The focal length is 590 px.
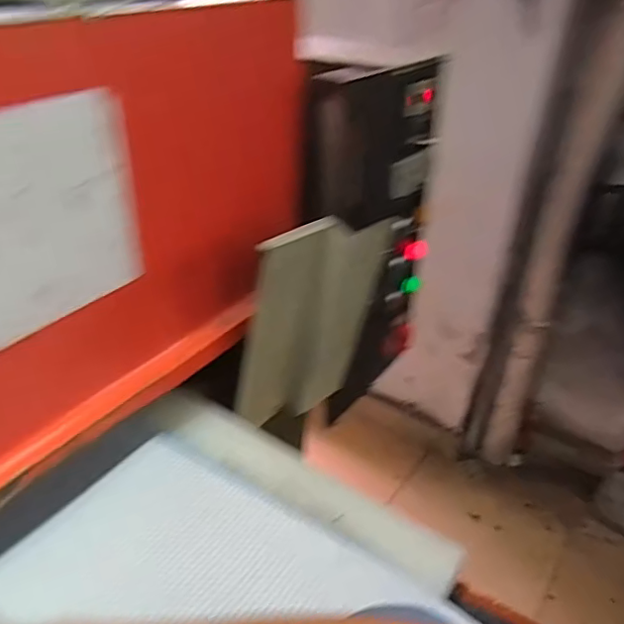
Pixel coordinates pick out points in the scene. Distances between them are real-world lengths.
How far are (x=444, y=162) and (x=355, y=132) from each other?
930 mm

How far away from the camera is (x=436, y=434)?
199.3cm

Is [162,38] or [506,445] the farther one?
[506,445]

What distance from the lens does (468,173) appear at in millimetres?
1523

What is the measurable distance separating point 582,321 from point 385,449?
2.426 feet

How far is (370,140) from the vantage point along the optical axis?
0.719 m

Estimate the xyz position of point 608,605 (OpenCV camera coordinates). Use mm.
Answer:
(833, 824, 1643)

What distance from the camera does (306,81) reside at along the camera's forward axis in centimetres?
65.9

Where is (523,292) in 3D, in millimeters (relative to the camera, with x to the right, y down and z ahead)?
(607, -55, 1680)

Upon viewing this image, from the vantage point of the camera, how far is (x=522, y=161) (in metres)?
1.454

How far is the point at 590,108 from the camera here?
1.335 metres

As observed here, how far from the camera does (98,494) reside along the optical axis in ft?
1.778

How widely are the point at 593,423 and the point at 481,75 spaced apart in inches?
47.27

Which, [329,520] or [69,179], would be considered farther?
[329,520]

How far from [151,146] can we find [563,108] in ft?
3.679

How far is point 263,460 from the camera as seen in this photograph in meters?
0.631

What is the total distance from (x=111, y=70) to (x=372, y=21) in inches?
40.37

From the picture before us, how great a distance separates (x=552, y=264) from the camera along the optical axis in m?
1.615

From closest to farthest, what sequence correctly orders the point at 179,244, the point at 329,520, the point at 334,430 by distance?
the point at 329,520 → the point at 179,244 → the point at 334,430

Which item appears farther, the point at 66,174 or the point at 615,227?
the point at 615,227

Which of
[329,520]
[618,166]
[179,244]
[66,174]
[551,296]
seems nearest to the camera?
[66,174]

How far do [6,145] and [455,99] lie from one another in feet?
4.062

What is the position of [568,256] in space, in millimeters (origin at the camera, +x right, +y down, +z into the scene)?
(698, -153, 1597)
